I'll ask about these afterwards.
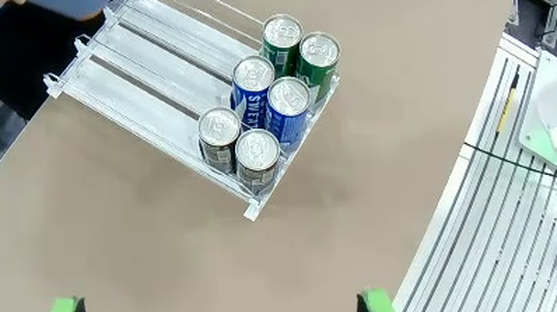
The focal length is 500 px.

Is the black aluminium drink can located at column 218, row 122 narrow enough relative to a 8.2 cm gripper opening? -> yes
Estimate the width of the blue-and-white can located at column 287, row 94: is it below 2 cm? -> no
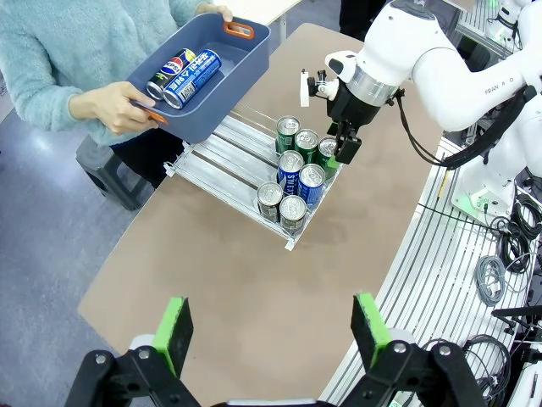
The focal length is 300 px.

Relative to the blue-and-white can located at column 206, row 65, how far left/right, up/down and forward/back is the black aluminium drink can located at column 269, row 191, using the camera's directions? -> 13.1 cm right, 26.0 cm down and 2.7 cm forward
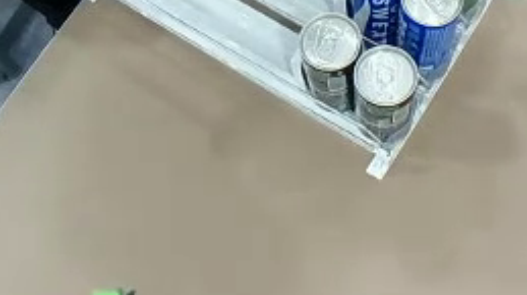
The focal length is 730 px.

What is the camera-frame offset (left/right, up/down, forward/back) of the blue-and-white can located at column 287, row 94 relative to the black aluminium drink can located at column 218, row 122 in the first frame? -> 8.1 cm right, 3.3 cm up and 1.0 cm back
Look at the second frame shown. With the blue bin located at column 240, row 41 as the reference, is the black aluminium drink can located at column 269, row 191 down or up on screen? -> down
